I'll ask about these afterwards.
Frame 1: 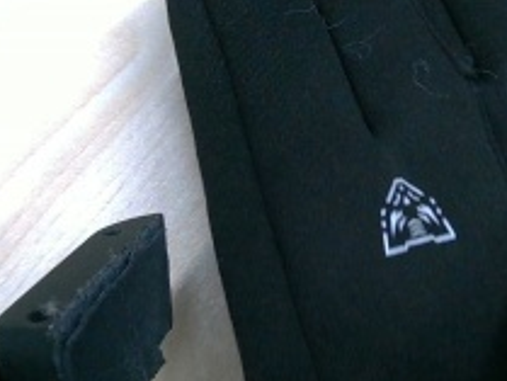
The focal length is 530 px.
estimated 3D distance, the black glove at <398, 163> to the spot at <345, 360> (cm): 3.5
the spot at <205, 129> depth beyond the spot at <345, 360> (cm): 2.0
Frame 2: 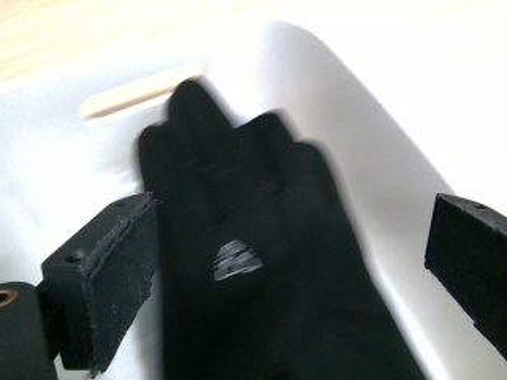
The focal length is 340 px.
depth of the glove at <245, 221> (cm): 22.7
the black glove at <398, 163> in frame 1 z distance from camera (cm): 9.0
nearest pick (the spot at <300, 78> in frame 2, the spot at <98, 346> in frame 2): spot at <98, 346> in frame 2
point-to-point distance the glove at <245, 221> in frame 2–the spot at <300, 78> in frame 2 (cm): 10.0
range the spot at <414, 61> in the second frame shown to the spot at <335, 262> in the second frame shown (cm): 22.4
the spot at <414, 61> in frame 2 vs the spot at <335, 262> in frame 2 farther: spot at <414, 61> in frame 2
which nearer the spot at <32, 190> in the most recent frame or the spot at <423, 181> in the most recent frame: spot at <423, 181> in the most recent frame
